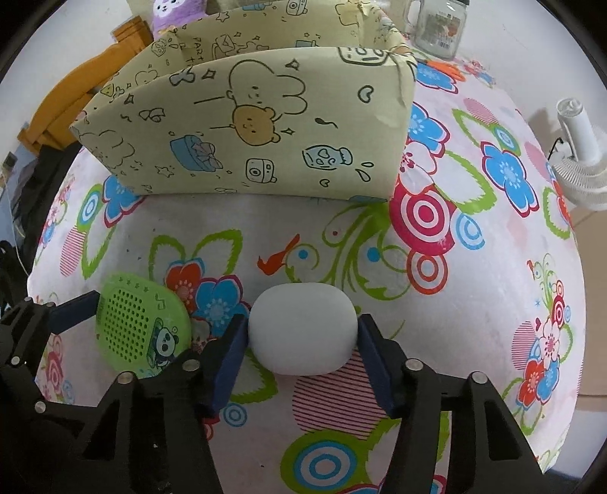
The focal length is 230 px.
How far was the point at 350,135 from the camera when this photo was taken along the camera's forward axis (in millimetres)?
88

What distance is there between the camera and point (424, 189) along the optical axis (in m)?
0.15

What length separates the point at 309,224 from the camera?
0.15m

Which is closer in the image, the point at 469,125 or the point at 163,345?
the point at 163,345

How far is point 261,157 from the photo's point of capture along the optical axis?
0.361 feet

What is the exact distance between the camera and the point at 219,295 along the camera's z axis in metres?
0.14

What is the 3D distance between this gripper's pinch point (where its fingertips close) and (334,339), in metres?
0.03

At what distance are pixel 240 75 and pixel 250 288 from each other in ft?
0.36

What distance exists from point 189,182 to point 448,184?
0.620ft

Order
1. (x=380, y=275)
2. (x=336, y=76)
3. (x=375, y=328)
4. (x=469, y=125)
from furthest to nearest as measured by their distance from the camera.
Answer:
(x=469, y=125), (x=380, y=275), (x=375, y=328), (x=336, y=76)

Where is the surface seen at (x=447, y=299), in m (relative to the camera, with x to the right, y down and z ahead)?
(0.091, 0.025, 0.124)

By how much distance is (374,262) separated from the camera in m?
0.14

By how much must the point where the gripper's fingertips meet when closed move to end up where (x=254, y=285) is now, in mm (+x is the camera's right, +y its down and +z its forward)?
(-29, -21, 7)

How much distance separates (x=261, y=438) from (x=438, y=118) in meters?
0.30

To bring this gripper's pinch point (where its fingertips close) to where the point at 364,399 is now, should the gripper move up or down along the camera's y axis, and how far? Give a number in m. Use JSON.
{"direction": "down", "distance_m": 0.042}

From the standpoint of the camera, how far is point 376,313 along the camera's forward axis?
12.6 cm

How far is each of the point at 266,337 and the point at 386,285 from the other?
0.07 metres

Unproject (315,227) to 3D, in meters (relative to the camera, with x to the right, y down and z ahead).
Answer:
(0.009, -0.021, 0.145)

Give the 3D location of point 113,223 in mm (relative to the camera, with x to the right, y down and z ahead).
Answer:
(-175, -34, 164)

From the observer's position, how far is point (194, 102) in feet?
0.24

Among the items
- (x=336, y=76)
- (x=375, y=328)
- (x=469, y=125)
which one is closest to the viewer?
(x=336, y=76)

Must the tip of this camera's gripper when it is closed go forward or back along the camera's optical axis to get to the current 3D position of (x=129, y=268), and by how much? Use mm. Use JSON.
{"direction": "forward", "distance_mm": 19}

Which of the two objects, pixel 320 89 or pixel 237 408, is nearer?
pixel 320 89

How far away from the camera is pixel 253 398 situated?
0.12 meters

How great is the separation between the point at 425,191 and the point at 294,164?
99 mm

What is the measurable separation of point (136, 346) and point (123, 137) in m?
0.13

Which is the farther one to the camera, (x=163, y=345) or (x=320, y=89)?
(x=163, y=345)
